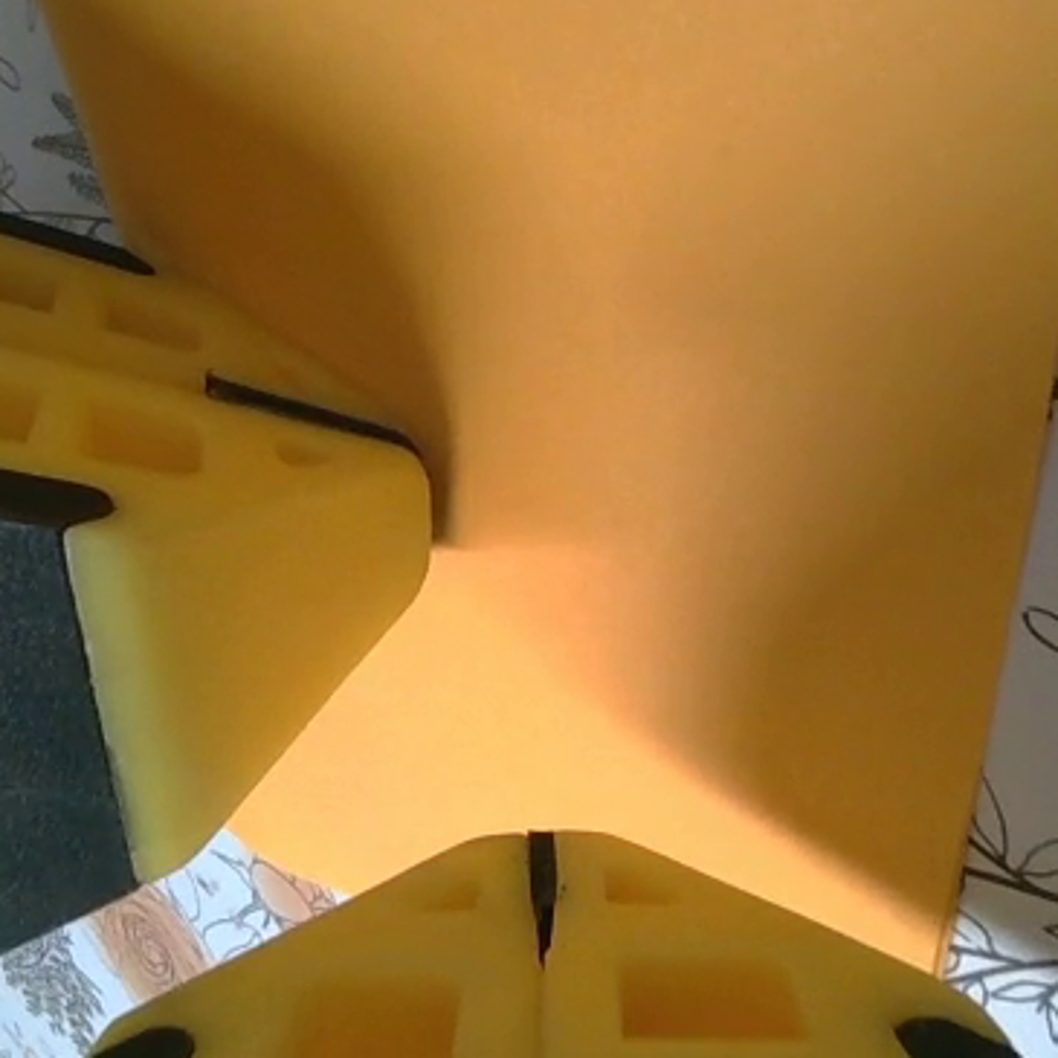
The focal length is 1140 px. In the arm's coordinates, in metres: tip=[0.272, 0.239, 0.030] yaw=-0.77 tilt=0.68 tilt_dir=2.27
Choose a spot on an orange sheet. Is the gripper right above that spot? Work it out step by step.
Orange sheet: at (624, 111)
Going straight down, the gripper lands at: (662, 778)
Offset right in the picture ≈ -0.004 m
Offset up in the picture ≈ 0.060 m
Picture right, in the arm's axes = (cos(yaw), sin(yaw)) = (cos(-0.77), sin(-0.77)) = (0.718, -0.696)
Picture up, in the arm's axes = (-sin(yaw), cos(yaw)) = (0.696, 0.718)
Move = offset right × picture right + offset up × picture up = -0.004 × (0.718, -0.696) + 0.060 × (0.696, 0.718) = (0.039, 0.046) m
New position = tip + move = (0.272, 0.239) + (0.039, 0.046) = (0.311, 0.285) m
Length of the move = √(0.039² + 0.046²) = 0.060 m
Lined up (within 0.02 m)? 0.060 ≥ 0.02, so no
